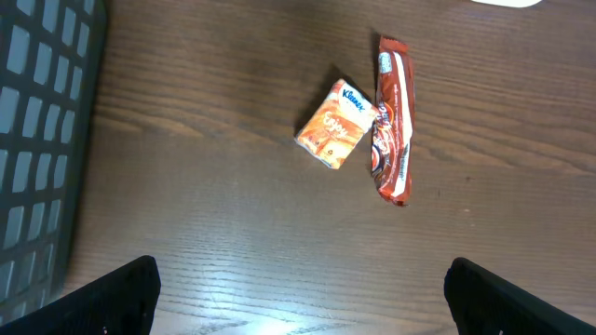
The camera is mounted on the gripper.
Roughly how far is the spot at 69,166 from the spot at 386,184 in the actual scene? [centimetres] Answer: 29.0 centimetres.
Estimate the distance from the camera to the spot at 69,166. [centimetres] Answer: 25.1 centimetres.
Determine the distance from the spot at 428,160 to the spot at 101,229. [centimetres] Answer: 34.2 centimetres.
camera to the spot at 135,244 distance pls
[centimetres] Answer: 29.2 centimetres.
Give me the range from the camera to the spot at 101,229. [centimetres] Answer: 28.9 centimetres.
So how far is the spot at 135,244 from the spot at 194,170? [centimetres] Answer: 9.1 centimetres.
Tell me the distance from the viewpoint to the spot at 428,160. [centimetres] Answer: 33.0 centimetres.
